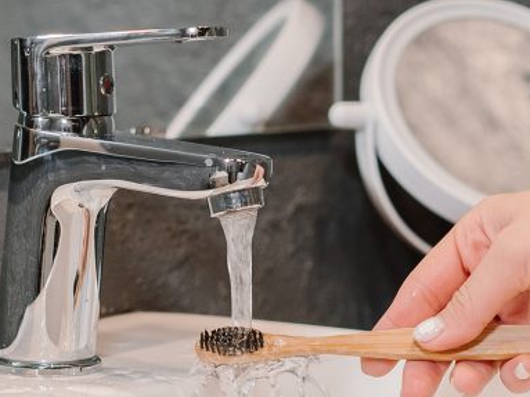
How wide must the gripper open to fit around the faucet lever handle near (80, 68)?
It's about 1.4 in across.
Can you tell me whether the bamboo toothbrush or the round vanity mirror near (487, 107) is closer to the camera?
The closer one is the bamboo toothbrush.
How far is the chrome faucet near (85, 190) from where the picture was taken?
36.8 in from the camera.
